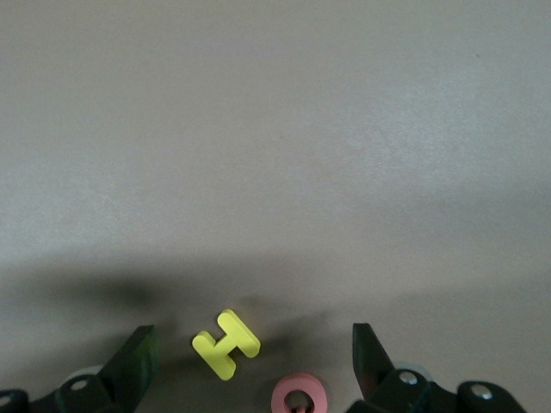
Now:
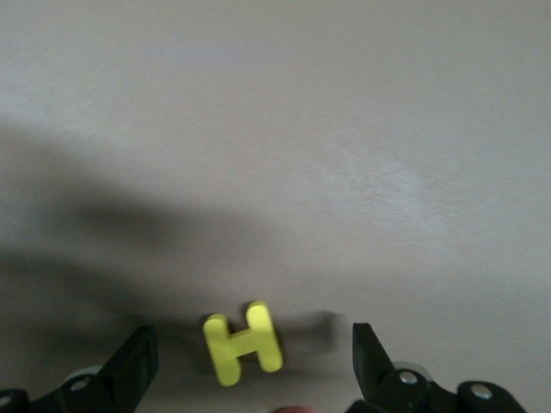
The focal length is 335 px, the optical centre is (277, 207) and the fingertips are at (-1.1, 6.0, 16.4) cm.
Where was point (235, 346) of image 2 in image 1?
[221, 348]
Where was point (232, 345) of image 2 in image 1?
[219, 348]
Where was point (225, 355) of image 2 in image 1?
[218, 358]
